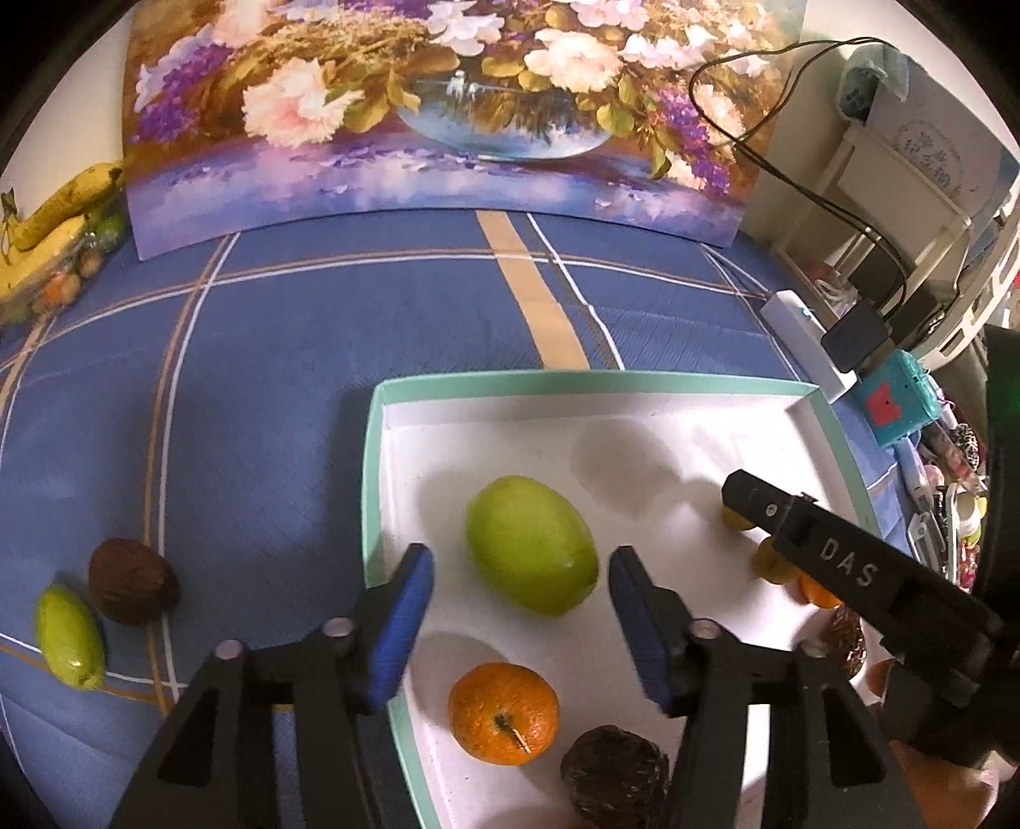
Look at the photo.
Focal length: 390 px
Is the green apple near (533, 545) positioned on the right or on the left of the blue cloth near (271, 332), as seen in the image?
=> right
Is the blue cloth near (271, 332) closer to the camera or farther from it than the dark brown fruit near (614, 772)?
=> farther
Tell me if the dark brown fruit near (614, 772) is up or down from the tray near (642, 450) in this photo.
=> down
